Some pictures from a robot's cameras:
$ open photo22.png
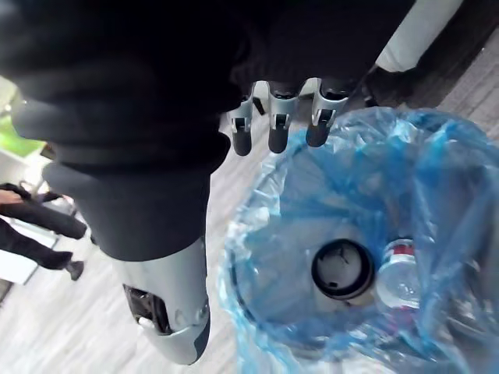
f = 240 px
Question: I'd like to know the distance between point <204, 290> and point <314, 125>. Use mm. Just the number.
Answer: 116

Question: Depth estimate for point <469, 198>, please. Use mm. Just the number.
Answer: 143

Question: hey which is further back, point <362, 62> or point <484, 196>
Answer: point <484, 196>

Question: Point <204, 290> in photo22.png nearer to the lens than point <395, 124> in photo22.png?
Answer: yes

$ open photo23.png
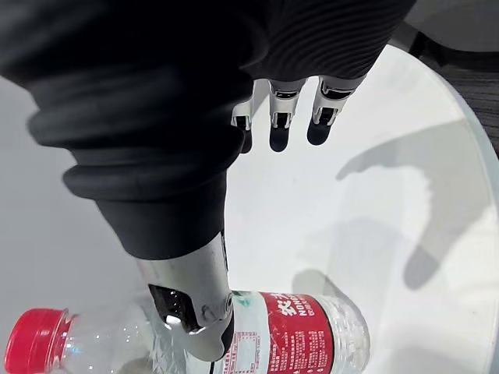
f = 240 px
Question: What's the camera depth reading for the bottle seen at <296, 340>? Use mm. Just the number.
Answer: 150

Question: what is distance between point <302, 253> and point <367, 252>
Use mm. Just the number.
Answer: 82

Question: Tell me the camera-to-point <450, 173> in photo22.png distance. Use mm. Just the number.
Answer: 151

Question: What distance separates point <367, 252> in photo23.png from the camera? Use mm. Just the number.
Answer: 175

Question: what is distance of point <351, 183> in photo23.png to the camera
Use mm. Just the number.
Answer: 203

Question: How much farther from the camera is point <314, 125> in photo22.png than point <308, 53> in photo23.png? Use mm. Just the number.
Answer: 83

